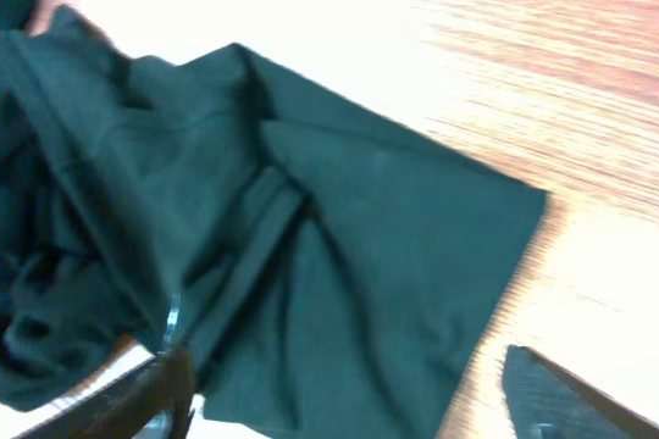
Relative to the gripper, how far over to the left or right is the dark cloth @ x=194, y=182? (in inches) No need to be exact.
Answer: left by 4 in
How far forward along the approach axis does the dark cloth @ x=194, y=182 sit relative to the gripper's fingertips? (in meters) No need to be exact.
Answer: 0.14 m
